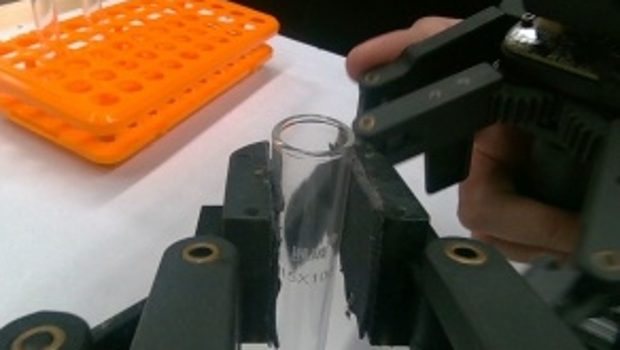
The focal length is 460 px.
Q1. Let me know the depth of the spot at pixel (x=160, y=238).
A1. From the lens, the spot at pixel (x=160, y=238) is about 256mm away.

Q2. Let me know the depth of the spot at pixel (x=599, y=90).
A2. From the lens, the spot at pixel (x=599, y=90) is about 143mm away.

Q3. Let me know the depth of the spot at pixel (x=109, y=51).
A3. From the lens, the spot at pixel (x=109, y=51) is about 318mm away.

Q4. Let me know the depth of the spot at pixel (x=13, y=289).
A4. From the lens, the spot at pixel (x=13, y=289) is about 208mm away.

